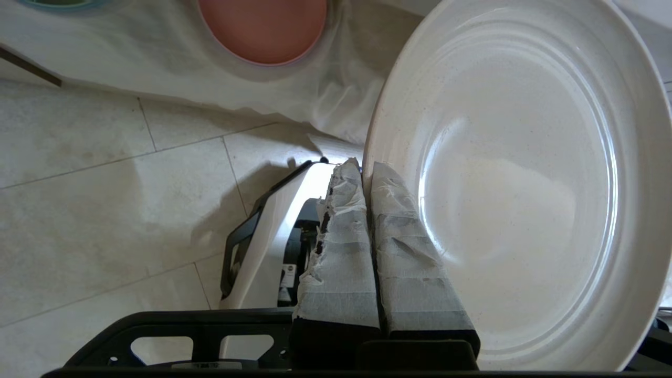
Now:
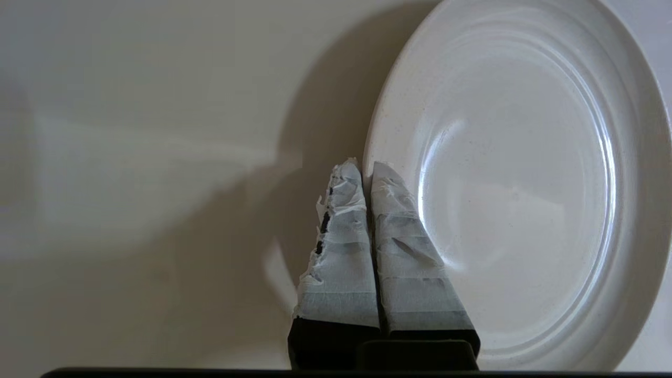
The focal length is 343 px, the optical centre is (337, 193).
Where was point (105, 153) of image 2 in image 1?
out of view
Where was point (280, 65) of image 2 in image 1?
out of view
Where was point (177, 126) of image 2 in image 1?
out of view
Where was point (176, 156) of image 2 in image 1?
out of view
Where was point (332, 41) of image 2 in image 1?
out of view
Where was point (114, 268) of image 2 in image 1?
out of view
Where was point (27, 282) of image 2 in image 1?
out of view
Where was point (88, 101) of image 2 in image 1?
out of view
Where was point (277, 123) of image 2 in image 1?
out of view
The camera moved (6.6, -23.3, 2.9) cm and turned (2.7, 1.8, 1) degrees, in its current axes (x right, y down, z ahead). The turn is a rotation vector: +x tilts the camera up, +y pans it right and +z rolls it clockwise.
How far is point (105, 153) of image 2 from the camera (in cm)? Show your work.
In image 1: out of view, so can't triangulate
Depth by eye ≈ 12.6 cm
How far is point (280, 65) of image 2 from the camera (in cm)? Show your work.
In image 1: out of view, so can't triangulate
Depth by eye ≈ 14.9 cm
